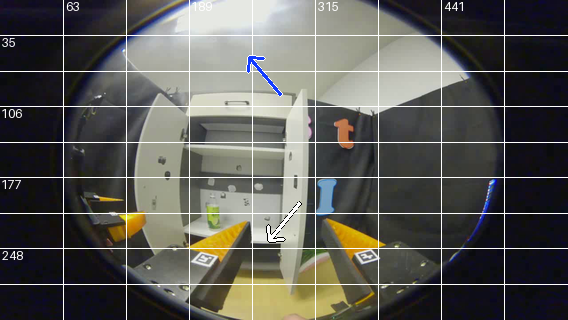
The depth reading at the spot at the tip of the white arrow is 59 cm.
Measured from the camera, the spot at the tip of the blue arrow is 153 cm away.
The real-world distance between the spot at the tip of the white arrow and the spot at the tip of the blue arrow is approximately 246 cm.
